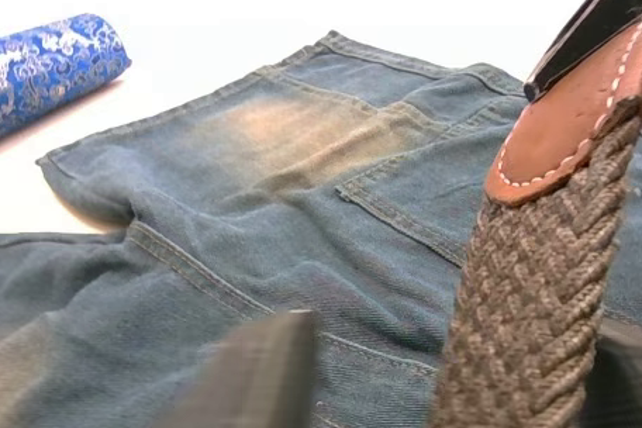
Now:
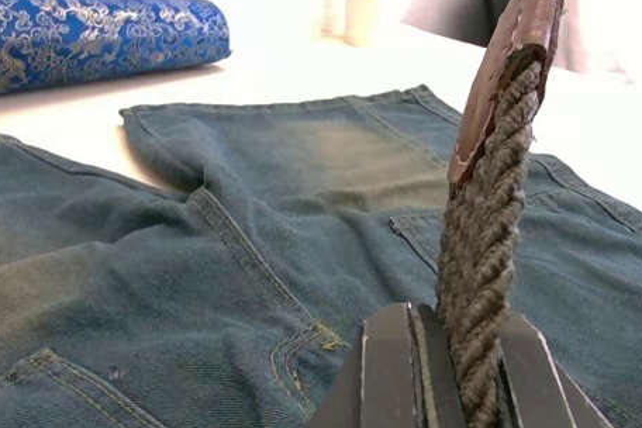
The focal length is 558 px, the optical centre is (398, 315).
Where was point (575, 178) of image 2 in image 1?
[511, 80]
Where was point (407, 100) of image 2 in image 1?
[320, 52]
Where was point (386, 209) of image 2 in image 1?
[329, 178]
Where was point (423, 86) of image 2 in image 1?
[332, 32]
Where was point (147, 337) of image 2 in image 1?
[128, 393]
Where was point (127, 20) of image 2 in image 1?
[11, 63]
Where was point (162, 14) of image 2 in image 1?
[45, 44]
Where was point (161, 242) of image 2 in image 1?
[111, 292]
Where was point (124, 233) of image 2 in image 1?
[73, 293]
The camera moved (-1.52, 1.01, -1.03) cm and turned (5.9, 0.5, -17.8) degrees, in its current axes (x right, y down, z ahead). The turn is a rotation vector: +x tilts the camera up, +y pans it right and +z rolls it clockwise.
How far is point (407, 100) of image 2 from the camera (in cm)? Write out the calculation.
In image 1: (320, 52)
Lens distortion: small
With the camera's turn undone = (320, 52) rotated by (-5.9, -0.5, 17.8) degrees = (391, 107)
Parallax in x = 391 - 407 = -16 px
Pixels from centre = 391 - 398 = -7 px
Depth = (focal length · move right - pixels from centre · move ahead) / parallax = (558 · (-1.52) - (-7) · (-1.03)) / (-16) = (-848.16 - 7.21) / (-16) = -855.37 / (-16) = 53.5 cm
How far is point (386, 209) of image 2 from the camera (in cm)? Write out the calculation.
In image 1: (329, 178)
Lens distortion: small
With the camera's turn undone = (329, 178) rotated by (-5.9, -0.5, 17.8) degrees = (361, 222)
Parallax in x = 361 - 386 = -25 px
Pixels from centre = 361 - 398 = -37 px
Depth = (focal length · move right - pixels from centre · move ahead) / parallax = (558 · (-1.52) - (-37) · (-1.03)) / (-25) = (-848.16 - 38.11) / (-25) = -886.27 / (-25) = 35.5 cm
